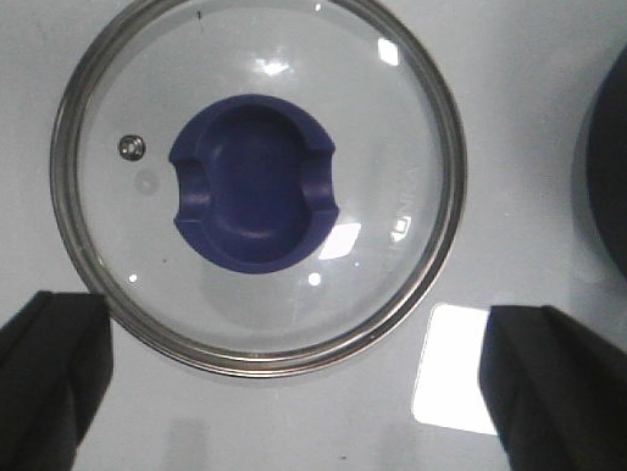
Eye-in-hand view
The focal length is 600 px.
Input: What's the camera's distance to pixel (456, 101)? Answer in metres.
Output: About 0.257 metres.
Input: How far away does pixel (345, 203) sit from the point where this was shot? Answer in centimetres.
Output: About 26.0 centimetres.
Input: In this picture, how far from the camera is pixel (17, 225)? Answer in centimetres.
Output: About 25.3 centimetres.
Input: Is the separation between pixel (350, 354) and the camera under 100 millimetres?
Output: No.
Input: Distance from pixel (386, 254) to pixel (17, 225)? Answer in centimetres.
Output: About 15.8 centimetres.
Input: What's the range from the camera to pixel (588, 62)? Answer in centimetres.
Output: About 25.7 centimetres.
